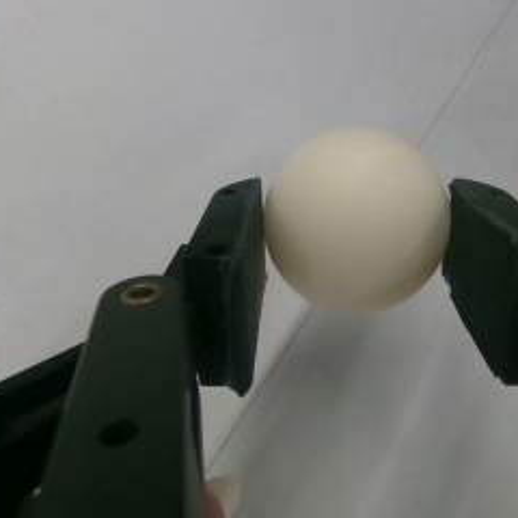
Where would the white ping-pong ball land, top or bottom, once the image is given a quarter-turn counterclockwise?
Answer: top
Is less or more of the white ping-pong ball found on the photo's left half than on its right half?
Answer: less
